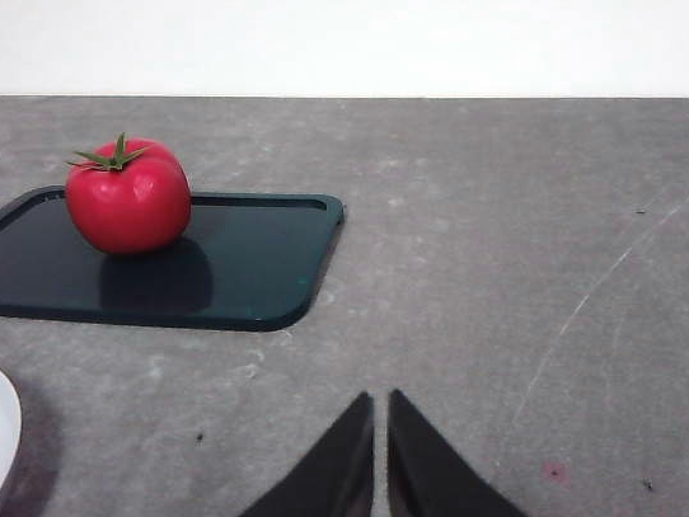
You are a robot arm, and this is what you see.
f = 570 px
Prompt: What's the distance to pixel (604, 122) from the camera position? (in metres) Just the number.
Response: 0.588

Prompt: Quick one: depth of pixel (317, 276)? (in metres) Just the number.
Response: 0.372

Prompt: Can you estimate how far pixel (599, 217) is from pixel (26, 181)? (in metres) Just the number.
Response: 0.492

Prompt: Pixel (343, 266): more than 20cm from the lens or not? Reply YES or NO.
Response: YES.

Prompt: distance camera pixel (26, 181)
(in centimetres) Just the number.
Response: 53.8

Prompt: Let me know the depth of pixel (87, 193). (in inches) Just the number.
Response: 14.6

